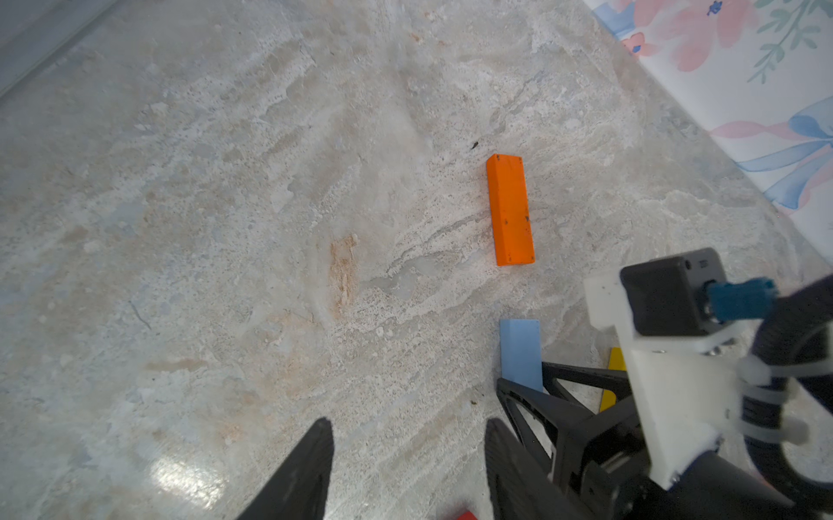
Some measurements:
how far in front of the tool tip is the white bracket at pixel (662,396), along the approach
In inches, please. Number only. -> 1.1
how far in front of the tool tip is the teal plug at pixel (744,300), along the approach
In inches, please. Number only. -> 1.2
If you want to line up with the white bracket at pixel (662,396), is it a left or a right move? -> right
Tell me the up/down offset of the teal plug at pixel (744,300) relative to the end effector's line of sight in the wrist image. In inches, please. -> 1.1 up
